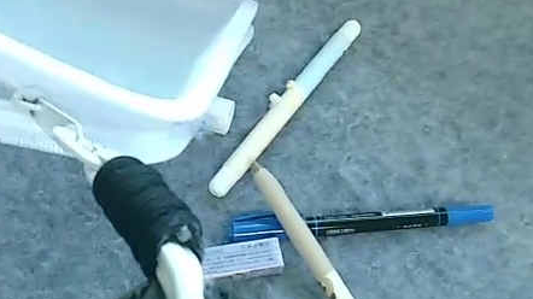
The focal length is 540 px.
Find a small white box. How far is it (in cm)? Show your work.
Pixel: (242, 259)
Edge pixels: (240, 243), (245, 275)
Apparent size = √((245 − 240)² + (275 − 243)²) = 32 px
Physical size ≈ 1.6 cm
Distance from the camera = focal length × physical size ÷ apparent size = 540 × 1.6 ÷ 32 = 27.0 cm
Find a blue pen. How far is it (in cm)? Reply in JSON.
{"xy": [357, 221], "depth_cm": 28.7}
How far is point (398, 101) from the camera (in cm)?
32.5
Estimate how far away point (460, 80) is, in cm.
33.3
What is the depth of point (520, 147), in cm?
31.6
